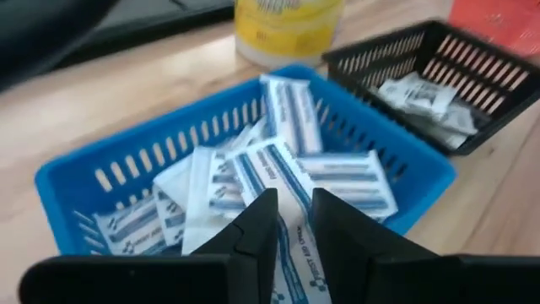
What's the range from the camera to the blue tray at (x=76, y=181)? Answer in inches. 4.9 inches.
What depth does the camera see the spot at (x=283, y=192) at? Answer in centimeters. 12.7 centimeters.
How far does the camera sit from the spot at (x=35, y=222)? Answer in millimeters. 156 millimeters.
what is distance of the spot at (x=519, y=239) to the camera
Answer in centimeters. 18.2 centimeters.
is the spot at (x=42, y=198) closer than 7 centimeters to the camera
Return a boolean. False
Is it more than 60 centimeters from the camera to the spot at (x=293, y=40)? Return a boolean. False
